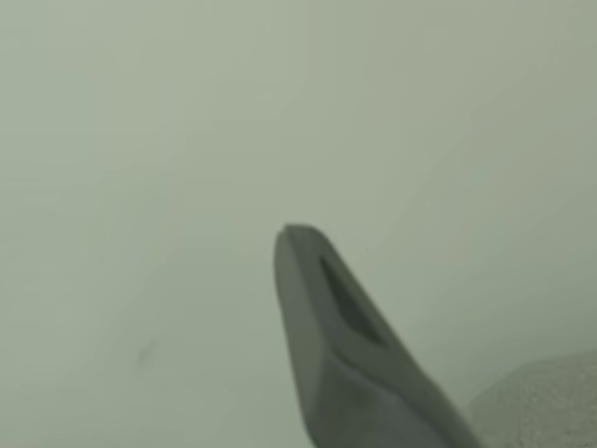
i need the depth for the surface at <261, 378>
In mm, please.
581
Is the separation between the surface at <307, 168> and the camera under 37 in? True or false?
true
